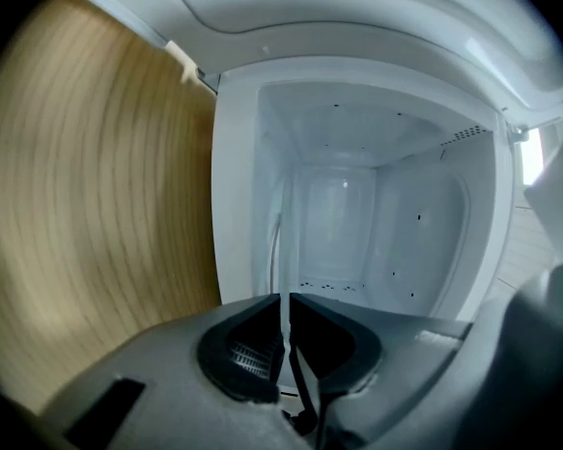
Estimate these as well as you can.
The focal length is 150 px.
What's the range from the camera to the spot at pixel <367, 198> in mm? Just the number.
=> 303
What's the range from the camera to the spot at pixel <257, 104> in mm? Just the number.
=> 66
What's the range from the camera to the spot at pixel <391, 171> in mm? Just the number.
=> 234
